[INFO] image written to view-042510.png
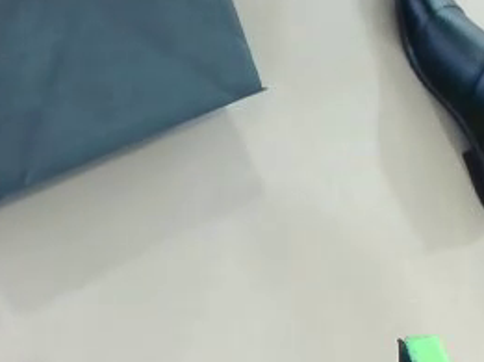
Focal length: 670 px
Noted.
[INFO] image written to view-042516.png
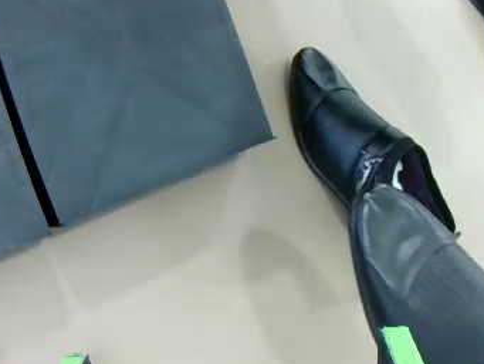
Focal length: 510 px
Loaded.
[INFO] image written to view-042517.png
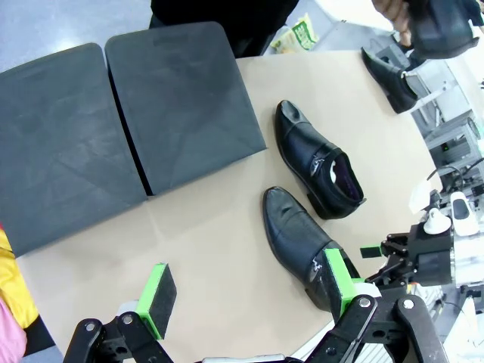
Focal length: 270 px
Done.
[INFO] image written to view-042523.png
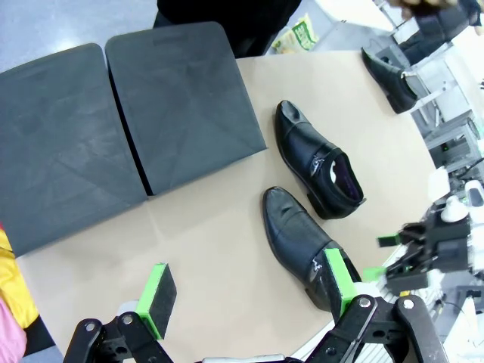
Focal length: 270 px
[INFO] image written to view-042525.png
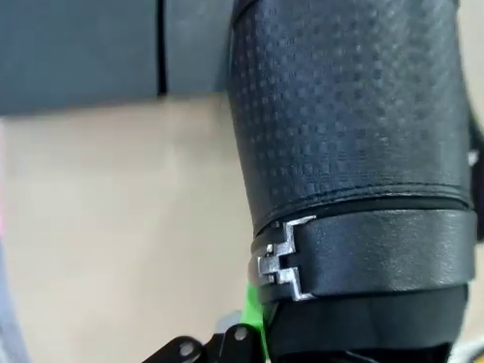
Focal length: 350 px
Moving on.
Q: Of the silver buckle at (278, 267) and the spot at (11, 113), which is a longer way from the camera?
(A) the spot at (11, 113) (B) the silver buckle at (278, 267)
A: (A)
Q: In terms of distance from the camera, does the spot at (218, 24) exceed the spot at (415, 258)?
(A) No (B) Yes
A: (B)
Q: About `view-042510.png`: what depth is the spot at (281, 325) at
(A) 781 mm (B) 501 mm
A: (B)
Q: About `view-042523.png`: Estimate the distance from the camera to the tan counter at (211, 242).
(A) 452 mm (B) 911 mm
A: (A)
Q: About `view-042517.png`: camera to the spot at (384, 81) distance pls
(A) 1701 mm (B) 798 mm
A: (B)
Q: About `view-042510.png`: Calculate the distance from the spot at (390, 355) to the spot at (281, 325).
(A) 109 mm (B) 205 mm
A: (A)
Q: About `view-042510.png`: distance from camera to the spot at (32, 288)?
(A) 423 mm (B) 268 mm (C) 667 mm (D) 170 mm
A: (A)
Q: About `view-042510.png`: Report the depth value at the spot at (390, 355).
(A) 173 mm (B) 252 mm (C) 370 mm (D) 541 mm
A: (D)
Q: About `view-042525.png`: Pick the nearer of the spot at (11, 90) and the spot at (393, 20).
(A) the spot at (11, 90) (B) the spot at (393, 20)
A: (B)
